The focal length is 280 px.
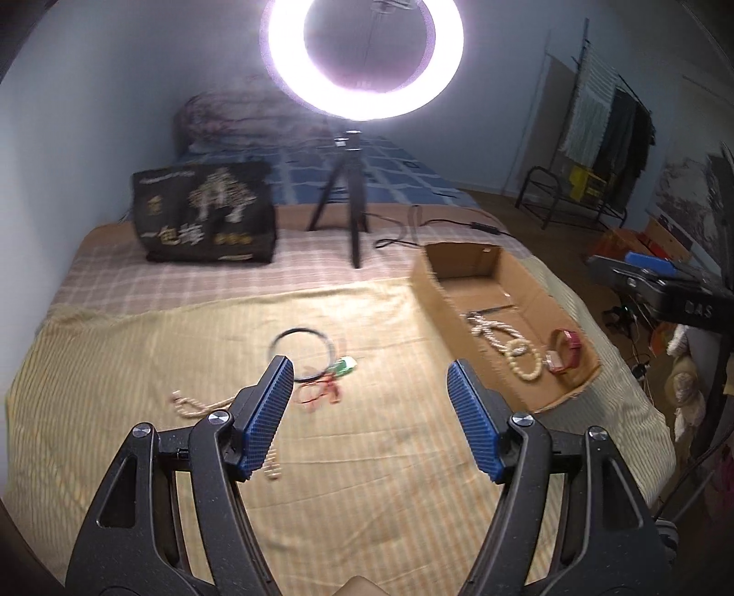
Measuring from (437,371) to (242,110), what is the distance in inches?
42.28

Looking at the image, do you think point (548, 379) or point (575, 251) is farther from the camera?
point (575, 251)

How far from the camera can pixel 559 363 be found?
0.988 feet

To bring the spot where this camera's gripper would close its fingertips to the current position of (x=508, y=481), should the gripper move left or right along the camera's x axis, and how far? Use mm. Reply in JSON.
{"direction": "right", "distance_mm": 39}

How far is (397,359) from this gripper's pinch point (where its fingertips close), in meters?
0.183

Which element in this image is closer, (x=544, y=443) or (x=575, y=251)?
(x=544, y=443)

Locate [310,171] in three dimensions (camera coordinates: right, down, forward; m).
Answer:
(-0.171, -0.355, 0.794)

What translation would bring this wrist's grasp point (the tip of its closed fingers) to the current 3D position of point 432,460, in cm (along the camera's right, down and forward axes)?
(6.0, 12.2, 9.0)

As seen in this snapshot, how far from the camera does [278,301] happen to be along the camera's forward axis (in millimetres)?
343

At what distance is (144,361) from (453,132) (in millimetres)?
1977

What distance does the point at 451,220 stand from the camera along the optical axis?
1.999ft

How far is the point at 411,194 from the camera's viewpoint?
75.0 centimetres

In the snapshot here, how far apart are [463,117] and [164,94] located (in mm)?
1712

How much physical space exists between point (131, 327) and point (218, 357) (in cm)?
13.6

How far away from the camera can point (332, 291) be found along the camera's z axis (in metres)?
0.365

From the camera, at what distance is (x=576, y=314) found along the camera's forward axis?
0.411 meters

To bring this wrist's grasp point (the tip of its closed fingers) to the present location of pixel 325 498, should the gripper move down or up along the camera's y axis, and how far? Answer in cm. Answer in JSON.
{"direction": "down", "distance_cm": 13.6}

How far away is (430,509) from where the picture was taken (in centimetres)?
18.3

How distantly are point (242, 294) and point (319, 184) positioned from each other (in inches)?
18.75

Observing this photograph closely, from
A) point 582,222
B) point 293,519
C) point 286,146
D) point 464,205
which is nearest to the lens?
point 293,519

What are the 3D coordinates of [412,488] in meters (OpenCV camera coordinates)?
(0.039, 0.173, 0.198)

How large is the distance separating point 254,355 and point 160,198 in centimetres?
27.4

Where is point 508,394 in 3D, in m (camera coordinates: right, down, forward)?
(0.126, 0.095, 0.219)

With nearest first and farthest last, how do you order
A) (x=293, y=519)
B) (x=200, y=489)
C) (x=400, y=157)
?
(x=200, y=489) < (x=293, y=519) < (x=400, y=157)

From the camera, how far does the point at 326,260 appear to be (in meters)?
0.430

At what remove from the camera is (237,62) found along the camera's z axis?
777 millimetres

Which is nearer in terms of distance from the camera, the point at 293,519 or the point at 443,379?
the point at 293,519
